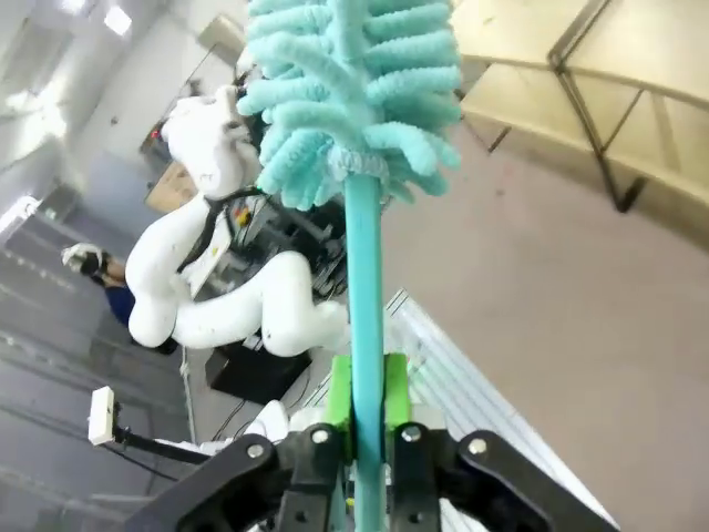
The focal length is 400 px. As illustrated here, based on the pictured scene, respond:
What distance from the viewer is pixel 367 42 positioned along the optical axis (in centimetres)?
10.0

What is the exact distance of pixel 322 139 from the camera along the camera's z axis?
11.0 cm

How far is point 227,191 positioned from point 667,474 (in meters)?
0.888

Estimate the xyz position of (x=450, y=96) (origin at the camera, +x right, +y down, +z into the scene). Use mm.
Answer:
(29, -53, 109)

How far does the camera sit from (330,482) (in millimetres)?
83

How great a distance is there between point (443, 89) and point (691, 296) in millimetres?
619

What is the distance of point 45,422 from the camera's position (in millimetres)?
2440

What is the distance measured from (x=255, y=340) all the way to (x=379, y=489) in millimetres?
2217

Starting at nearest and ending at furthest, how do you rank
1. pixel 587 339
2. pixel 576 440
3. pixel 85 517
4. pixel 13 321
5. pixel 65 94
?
pixel 576 440, pixel 587 339, pixel 85 517, pixel 13 321, pixel 65 94

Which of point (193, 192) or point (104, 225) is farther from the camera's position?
point (104, 225)

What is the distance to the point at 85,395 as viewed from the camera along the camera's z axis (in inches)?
116.01

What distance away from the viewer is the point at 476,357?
0.718 m

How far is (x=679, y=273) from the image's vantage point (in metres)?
0.490

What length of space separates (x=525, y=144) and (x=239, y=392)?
213.9 centimetres

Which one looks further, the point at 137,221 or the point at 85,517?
the point at 137,221

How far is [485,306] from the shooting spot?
2.475 feet

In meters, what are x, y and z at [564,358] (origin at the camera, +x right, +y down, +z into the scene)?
(0.350, 0.142, 0.591)

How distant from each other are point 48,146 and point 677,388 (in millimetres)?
5544

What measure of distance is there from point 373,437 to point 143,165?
641.4 cm

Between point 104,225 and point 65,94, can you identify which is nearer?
point 65,94

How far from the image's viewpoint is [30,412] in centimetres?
235.0

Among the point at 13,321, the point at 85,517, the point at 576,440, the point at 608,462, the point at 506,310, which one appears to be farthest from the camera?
the point at 13,321

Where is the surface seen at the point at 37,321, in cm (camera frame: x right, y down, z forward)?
(-304.5, 46.7, 296.4)
